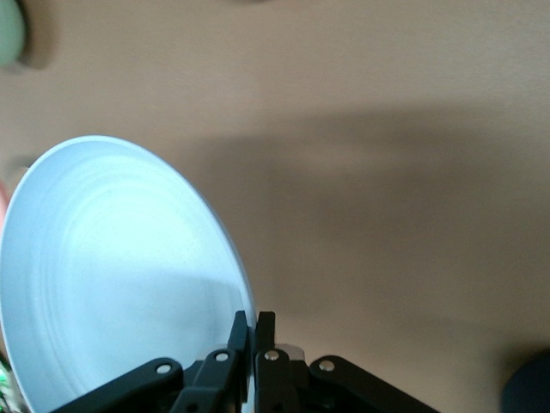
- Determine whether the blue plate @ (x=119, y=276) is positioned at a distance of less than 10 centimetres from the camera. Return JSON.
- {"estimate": false}
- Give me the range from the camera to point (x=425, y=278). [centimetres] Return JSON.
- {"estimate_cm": 30.7}
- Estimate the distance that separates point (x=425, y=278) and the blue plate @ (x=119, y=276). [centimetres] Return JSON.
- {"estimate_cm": 25.8}
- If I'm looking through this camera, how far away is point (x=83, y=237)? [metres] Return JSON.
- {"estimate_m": 0.196}
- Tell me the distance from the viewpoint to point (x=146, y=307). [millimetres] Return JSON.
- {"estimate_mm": 190}
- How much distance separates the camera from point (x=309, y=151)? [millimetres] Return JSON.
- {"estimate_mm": 327}
